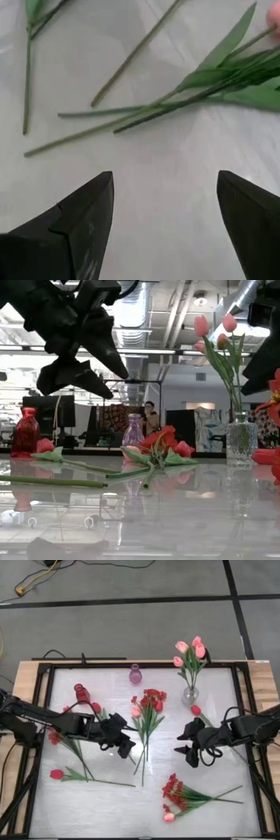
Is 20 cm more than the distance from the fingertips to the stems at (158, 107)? yes
